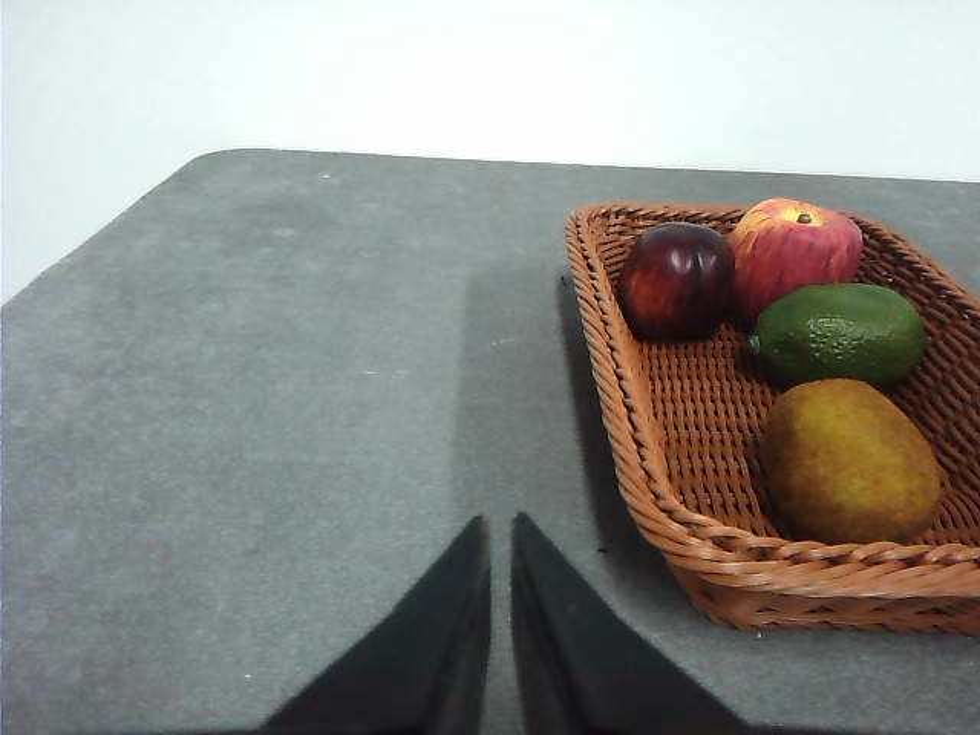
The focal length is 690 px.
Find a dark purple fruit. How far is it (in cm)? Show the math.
Position in the image: (677, 279)
Opposite edges: (676, 222), (676, 339)
Size in the image = 339 − 222 = 117 px
Physical size ≈ 6.4 cm
Distance from the camera = focal length × physical size ÷ size in the image = 690 × 6.4 ÷ 117 = 37.7 cm
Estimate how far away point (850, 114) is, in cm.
69.3
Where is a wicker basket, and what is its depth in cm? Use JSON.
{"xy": [674, 513], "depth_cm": 20.6}
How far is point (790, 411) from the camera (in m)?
0.274
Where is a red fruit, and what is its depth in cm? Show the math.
Position in the image: (795, 250)
Opposite edges: (734, 270), (855, 222)
Size in the image = √((855 − 734)² + (270 − 222)²) = 130 px
Physical size ≈ 6.7 cm
Distance from the camera = focal length × physical size ÷ size in the image = 690 × 6.7 ÷ 130 = 35.6 cm
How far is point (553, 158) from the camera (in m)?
0.709
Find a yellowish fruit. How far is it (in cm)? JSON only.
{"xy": [850, 461], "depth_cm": 24.8}
